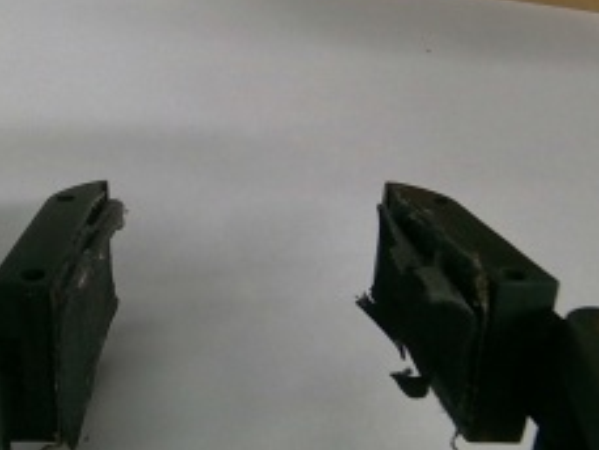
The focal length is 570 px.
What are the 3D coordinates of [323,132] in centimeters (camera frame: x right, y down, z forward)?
(0.6, -2.9, 17.8)

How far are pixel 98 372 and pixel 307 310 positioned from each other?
0.056 meters

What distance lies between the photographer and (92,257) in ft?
0.267

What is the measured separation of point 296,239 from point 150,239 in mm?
42

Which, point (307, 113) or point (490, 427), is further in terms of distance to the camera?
point (307, 113)

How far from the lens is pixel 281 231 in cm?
15.6

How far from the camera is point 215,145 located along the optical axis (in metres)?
0.156

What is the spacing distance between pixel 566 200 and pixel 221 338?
0.150m

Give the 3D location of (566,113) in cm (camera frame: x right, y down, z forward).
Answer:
(10.6, -4.5, 24.9)

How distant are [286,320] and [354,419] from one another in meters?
0.029

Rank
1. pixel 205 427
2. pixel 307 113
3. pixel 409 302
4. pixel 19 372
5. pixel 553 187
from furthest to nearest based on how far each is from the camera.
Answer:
pixel 553 187 → pixel 307 113 → pixel 205 427 → pixel 409 302 → pixel 19 372

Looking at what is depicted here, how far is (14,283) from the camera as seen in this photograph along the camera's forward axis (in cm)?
6.5

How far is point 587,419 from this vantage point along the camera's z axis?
68mm

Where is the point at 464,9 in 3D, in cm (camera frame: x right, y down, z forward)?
(6.6, -8.9, 24.4)

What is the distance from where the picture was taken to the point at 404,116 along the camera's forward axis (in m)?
0.199

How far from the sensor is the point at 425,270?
0.093m

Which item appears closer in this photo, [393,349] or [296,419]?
[296,419]

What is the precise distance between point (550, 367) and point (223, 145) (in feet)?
0.336

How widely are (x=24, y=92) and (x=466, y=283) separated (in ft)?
0.365

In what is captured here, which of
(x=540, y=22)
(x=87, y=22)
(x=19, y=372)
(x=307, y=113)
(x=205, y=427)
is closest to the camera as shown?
(x=19, y=372)

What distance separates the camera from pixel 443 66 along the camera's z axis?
0.726ft

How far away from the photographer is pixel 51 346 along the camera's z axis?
0.220 feet

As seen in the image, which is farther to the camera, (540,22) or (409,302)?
(540,22)
